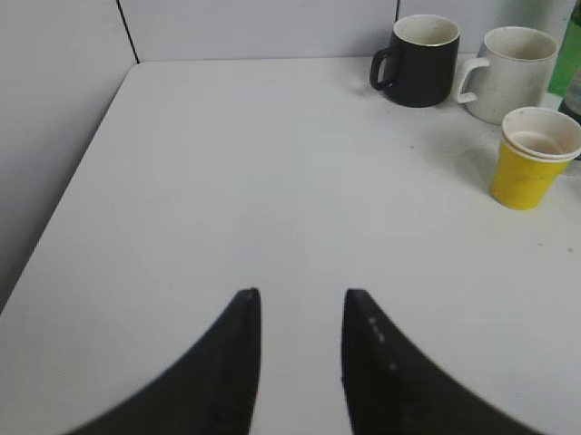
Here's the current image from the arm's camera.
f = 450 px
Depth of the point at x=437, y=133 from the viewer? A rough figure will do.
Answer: Close to 0.54 m.
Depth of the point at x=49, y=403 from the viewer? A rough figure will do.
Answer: Close to 0.33 m.
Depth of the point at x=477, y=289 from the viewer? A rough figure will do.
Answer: Close to 0.39 m.
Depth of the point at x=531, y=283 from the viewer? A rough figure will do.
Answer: Close to 0.39 m.
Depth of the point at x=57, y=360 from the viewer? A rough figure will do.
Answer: Close to 0.36 m.
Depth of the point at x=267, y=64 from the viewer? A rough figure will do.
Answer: Close to 0.66 m.
